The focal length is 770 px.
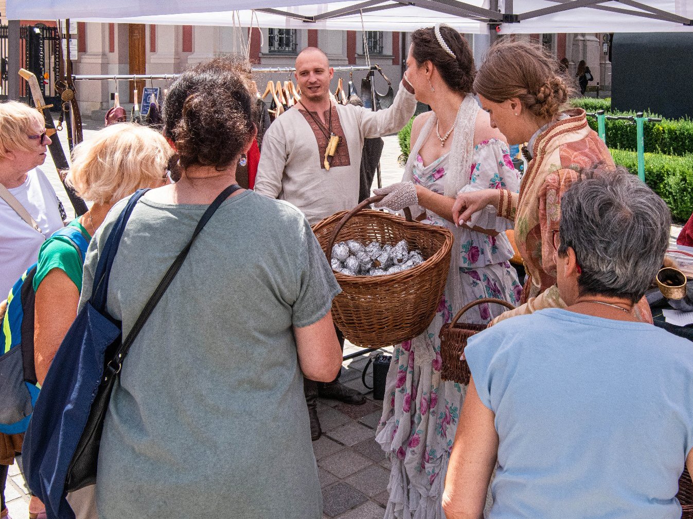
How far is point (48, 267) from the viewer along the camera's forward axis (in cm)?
209

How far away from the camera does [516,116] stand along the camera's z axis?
7.75 ft

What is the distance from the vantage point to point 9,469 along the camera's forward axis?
3694 mm

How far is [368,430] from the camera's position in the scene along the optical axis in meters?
4.02

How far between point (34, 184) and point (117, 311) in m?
1.80

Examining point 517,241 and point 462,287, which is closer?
point 517,241

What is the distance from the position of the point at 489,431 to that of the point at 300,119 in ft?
9.06

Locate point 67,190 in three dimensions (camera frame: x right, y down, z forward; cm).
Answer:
(-146, -36, 413)

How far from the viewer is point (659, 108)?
12.6m

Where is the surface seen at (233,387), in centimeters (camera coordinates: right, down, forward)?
(-25, 29, 175)

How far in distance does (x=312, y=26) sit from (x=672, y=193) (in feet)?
15.9

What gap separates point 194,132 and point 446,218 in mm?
1383

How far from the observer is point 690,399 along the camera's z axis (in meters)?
1.35

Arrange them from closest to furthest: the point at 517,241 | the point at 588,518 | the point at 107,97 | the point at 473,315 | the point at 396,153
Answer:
the point at 588,518
the point at 517,241
the point at 473,315
the point at 396,153
the point at 107,97

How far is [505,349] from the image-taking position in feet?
4.73

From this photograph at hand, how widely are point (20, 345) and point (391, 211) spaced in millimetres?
1688

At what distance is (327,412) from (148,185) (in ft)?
7.28

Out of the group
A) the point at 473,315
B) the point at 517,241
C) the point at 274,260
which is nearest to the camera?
the point at 274,260

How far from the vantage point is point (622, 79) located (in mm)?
13082

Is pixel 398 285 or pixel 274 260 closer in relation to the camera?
pixel 274 260

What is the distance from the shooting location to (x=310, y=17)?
19.5 ft

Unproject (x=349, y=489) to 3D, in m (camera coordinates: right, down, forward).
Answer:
(0.01, 1.03, 3.44)

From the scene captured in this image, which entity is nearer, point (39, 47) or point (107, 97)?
point (39, 47)
